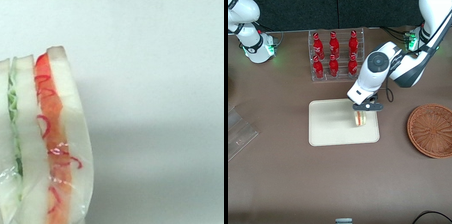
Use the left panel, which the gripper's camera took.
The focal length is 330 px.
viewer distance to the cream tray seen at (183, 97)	347 mm
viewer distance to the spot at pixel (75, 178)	146 mm
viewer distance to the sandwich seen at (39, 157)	149 mm
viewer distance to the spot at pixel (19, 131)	157 mm
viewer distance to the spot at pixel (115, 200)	347 mm
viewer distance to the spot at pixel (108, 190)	344 mm
